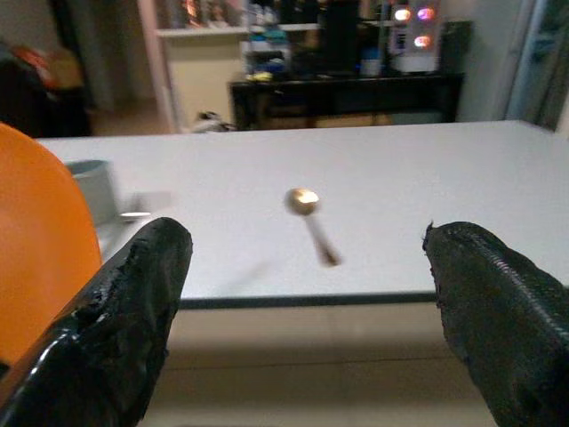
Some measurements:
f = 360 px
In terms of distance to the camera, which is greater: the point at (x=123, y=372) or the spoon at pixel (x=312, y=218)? I'd go with the spoon at pixel (x=312, y=218).
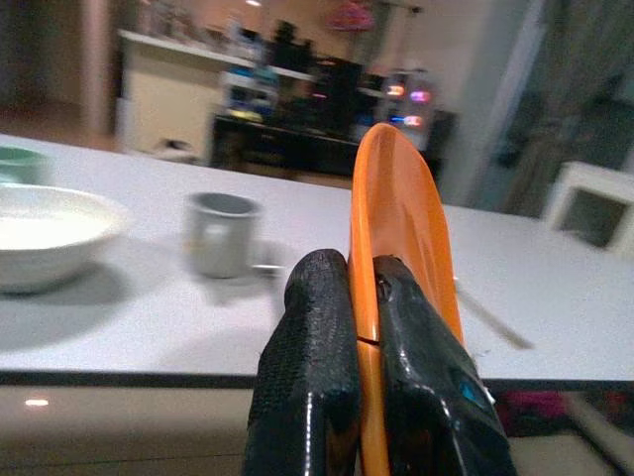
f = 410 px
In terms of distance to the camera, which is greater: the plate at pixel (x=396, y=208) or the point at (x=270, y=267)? I'd go with the point at (x=270, y=267).
